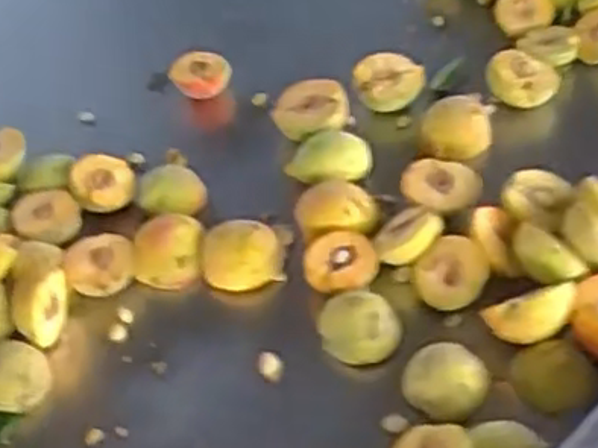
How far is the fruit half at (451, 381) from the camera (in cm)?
67.0
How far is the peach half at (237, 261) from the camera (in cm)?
76.8
